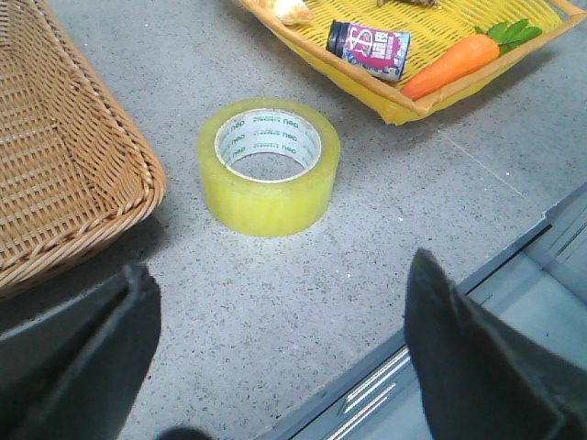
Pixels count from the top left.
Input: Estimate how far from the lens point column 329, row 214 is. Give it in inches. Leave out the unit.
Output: 14.4
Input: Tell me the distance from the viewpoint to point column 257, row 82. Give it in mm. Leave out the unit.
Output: 468
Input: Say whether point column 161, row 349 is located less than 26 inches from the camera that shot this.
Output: Yes
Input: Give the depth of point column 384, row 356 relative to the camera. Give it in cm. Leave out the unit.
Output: 30.8
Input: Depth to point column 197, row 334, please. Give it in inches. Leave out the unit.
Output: 11.6
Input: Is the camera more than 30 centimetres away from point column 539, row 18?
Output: Yes
